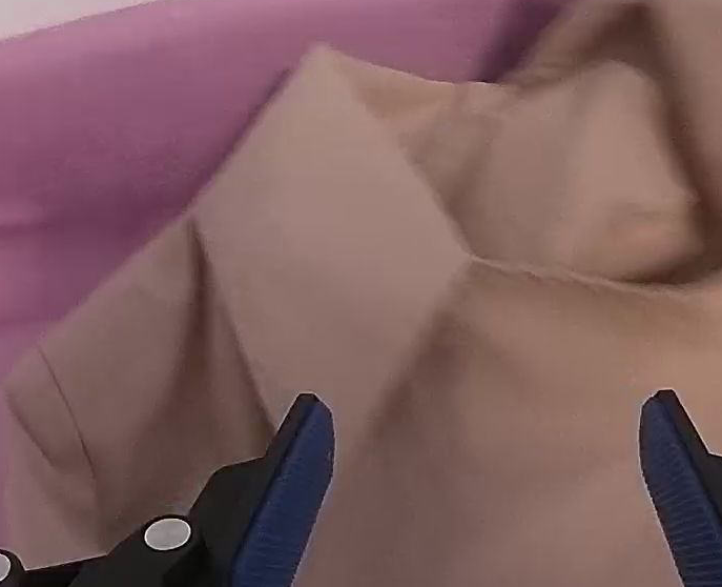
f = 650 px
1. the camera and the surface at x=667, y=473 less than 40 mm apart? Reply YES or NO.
NO.
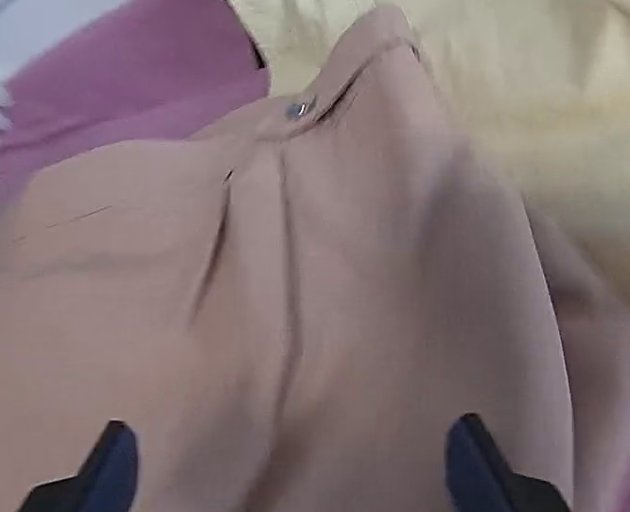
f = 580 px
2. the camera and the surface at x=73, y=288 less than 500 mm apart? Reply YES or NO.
YES.
